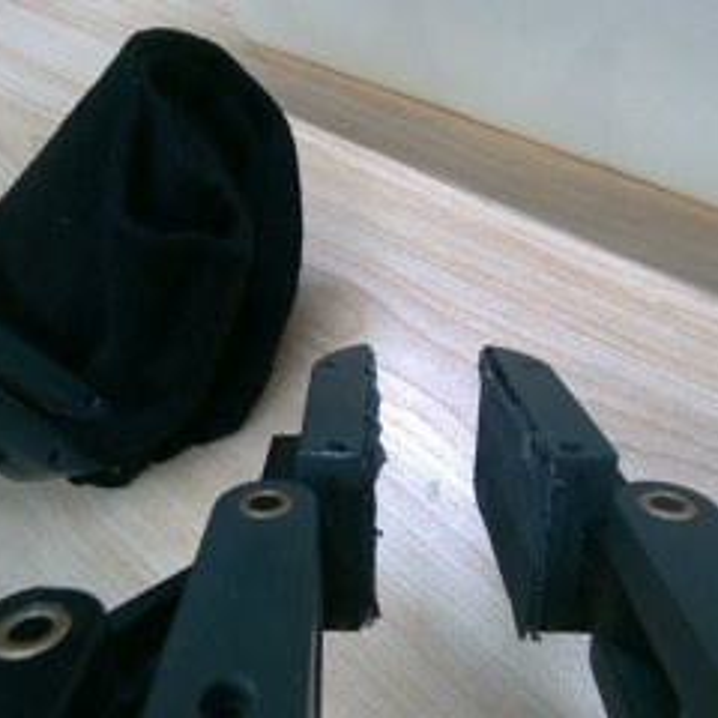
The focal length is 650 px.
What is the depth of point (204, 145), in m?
0.14
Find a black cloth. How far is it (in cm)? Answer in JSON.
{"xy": [130, 255], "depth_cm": 13.1}
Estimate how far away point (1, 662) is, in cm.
5.2
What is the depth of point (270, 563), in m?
0.06
